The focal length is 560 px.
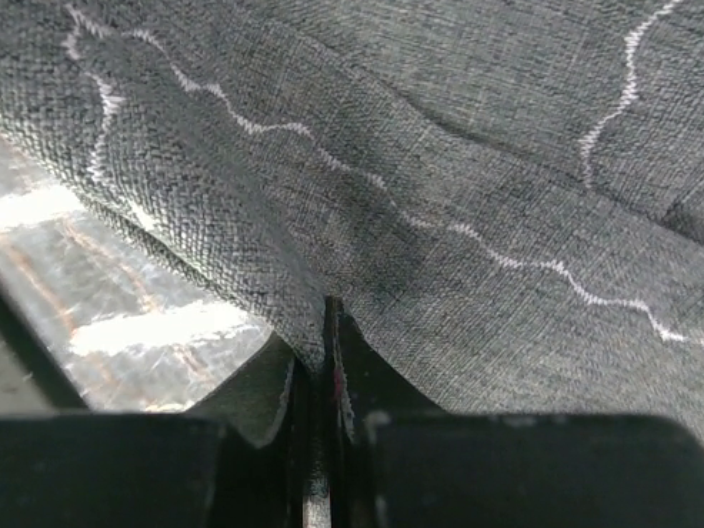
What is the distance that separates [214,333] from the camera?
0.192m

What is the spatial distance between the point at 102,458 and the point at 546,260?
0.414ft

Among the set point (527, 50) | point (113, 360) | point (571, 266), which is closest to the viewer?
point (527, 50)

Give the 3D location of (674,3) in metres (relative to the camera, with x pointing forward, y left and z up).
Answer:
(0.108, -0.063, 0.051)

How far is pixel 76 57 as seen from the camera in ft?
0.306

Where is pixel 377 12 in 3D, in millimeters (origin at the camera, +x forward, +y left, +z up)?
(120, -6, 56)

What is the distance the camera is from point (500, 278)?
145 millimetres

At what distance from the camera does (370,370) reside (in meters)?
0.096

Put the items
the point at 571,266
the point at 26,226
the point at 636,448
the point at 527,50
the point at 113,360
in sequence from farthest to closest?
the point at 113,360, the point at 26,226, the point at 571,266, the point at 527,50, the point at 636,448

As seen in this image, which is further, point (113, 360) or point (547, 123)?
point (113, 360)

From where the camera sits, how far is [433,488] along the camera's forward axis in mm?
32

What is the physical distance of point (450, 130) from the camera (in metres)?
0.131

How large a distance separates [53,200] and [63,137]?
0.097 m

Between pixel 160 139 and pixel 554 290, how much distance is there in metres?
0.102

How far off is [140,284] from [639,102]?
156 millimetres

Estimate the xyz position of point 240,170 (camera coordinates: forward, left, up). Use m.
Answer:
(0.122, 0.025, 0.021)

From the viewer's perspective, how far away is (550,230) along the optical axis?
138 mm

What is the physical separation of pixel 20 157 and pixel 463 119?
0.449ft

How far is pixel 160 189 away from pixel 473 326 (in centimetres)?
9.1

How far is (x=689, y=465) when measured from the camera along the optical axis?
3.4cm

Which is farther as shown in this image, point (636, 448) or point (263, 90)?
point (263, 90)

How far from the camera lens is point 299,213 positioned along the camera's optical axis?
0.137 meters

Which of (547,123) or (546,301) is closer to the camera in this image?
(547,123)
